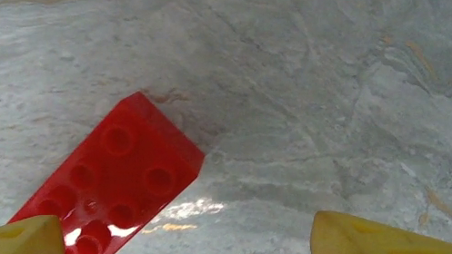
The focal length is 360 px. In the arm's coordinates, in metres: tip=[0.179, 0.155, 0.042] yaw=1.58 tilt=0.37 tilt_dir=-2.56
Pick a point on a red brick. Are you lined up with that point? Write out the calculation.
Red brick: at (115, 192)
Going straight down, the gripper lands at: (204, 189)
Gap right in the image ≈ -0.024 m
Gap up in the image ≈ 0.006 m
Image right, in the arm's axes = (cos(yaw), sin(yaw)) = (cos(1.58), sin(1.58)) = (-0.009, 1.000)
Image up, in the arm's axes = (-sin(yaw), cos(yaw)) = (-1.000, -0.009)
Move = gap right × image right + gap up × image up = -0.024 × (-0.009, 1.000) + 0.006 × (-1.000, -0.009) = (-0.006, -0.024) m
New position = tip + move = (0.179, 0.155) + (-0.006, -0.024) = (0.173, 0.131) m
Distance to move = √((-0.006)² + (-0.024)²) = 0.025 m
Lined up (within 0.02 m)? 0.025 ≥ 0.02, so no
